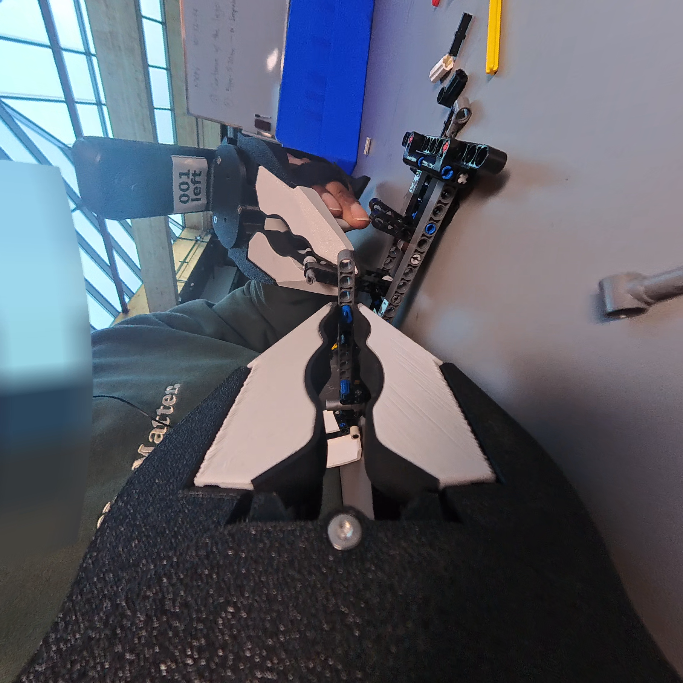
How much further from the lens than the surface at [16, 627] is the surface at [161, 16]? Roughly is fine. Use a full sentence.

Relative to the surface at [16, 627], the surface at [161, 16] is further back by 447 cm.

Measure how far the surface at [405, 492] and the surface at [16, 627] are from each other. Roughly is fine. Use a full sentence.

Measured in 3D, the distance from the surface at [405, 492] to the surface at [16, 627] is 31 cm.

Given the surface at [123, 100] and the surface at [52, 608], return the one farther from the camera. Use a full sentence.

Of the surface at [123, 100] and the surface at [52, 608], the one sitting further away is the surface at [123, 100].

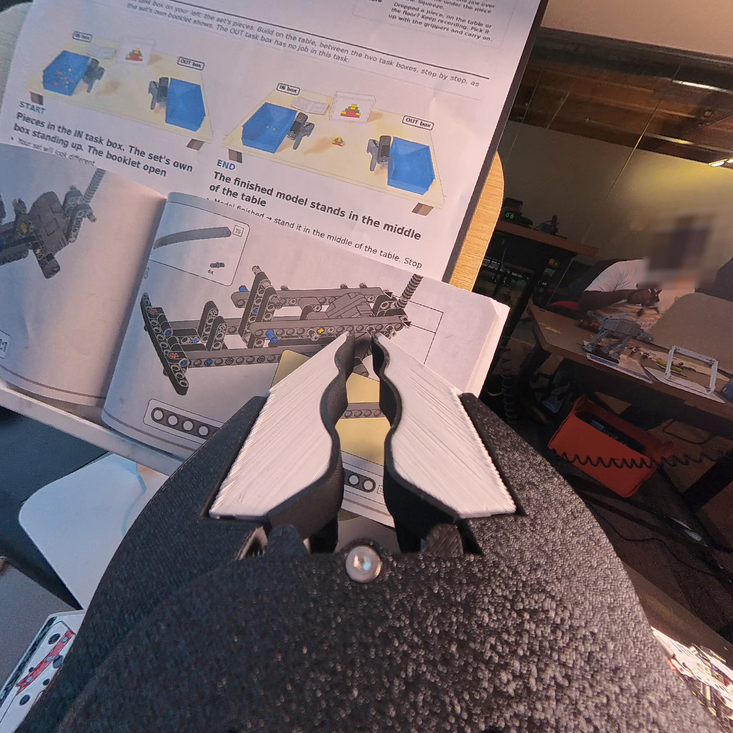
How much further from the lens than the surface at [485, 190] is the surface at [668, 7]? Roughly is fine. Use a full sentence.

Relative to the surface at [485, 190], the surface at [668, 7] is further back by 184 cm.

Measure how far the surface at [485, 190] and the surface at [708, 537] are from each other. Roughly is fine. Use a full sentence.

Measured in 3D, the distance from the surface at [485, 190] to the surface at [708, 537] is 217 cm.

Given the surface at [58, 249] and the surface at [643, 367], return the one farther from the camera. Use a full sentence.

Of the surface at [58, 249] and the surface at [643, 367], the one sitting further away is the surface at [643, 367].

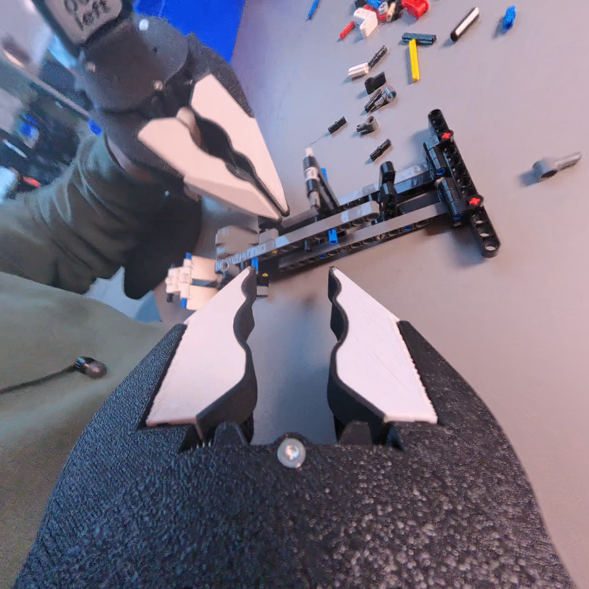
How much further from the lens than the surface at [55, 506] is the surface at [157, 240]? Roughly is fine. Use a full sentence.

Relative to the surface at [55, 506], the surface at [157, 240] is further back by 28 cm.

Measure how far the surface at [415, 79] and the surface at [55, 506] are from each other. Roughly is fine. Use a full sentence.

Measured in 3D, the distance from the surface at [415, 79] to the surface at [55, 506] is 27 cm.

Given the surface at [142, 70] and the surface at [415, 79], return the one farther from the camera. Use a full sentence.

Of the surface at [142, 70] and the surface at [415, 79], the one sitting further away is the surface at [415, 79].

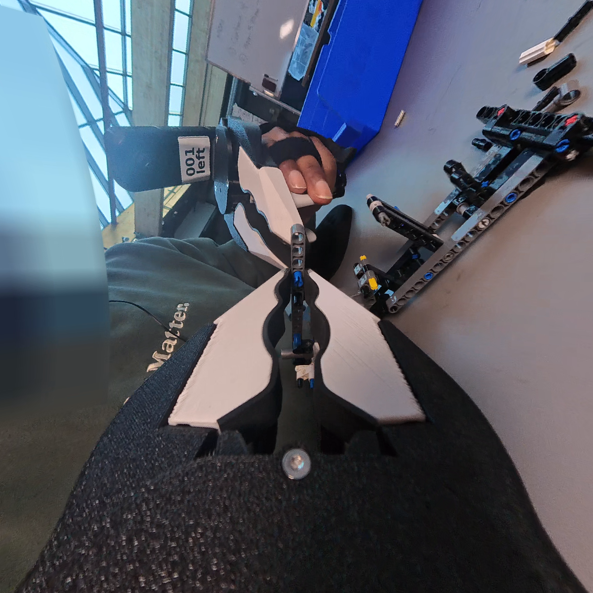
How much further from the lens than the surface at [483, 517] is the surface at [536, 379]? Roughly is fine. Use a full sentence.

Relative to the surface at [483, 517], the surface at [536, 379] is further back by 6 cm.

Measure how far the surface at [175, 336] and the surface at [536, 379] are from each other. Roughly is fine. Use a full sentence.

Measured in 3D, the distance from the surface at [175, 336] to the surface at [536, 379] is 30 cm.

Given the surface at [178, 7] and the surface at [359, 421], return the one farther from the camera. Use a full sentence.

Of the surface at [178, 7] and the surface at [359, 421], the one sitting further away is the surface at [178, 7].

